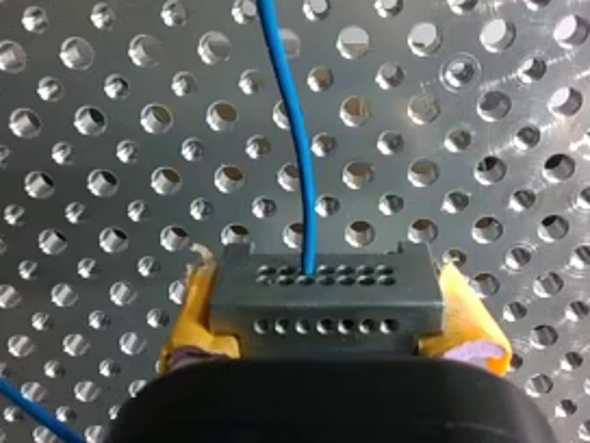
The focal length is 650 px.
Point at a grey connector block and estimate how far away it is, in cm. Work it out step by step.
Pixel: (358, 309)
Edges: (211, 300), (441, 300)
Size in pixels = 441 - 211 = 230 px
Actual size ≈ 4.3 cm
Depth = focal length × actual size / size in pixels = 650 × 4.3 / 230 = 12.2 cm
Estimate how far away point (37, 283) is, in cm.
22.1
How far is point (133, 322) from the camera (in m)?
0.226
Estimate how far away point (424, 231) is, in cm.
21.3
